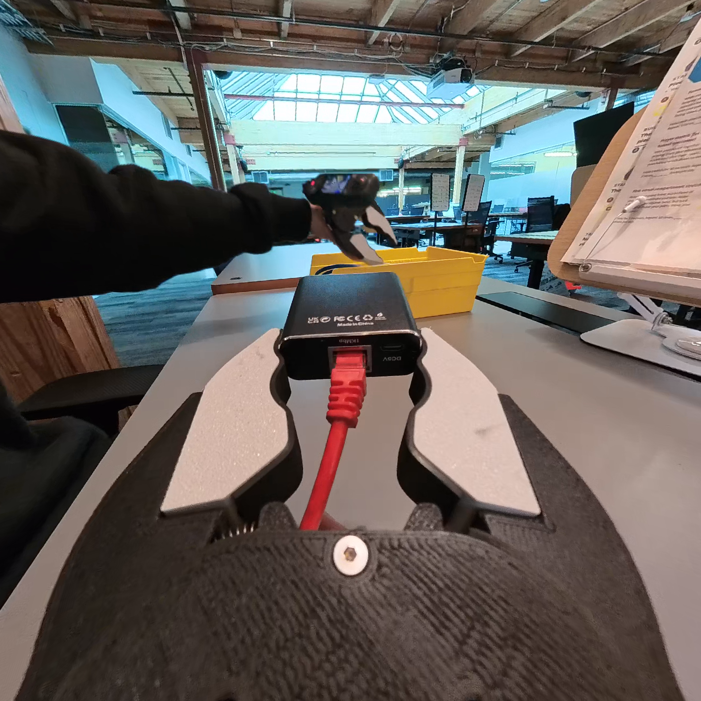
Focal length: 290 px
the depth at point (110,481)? approx. 22.0 centimeters
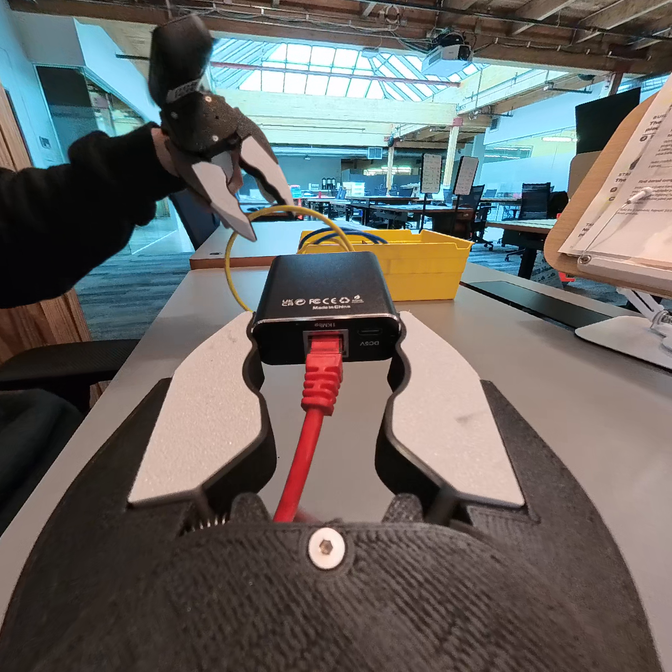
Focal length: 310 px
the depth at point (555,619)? approx. 4.4 centimeters
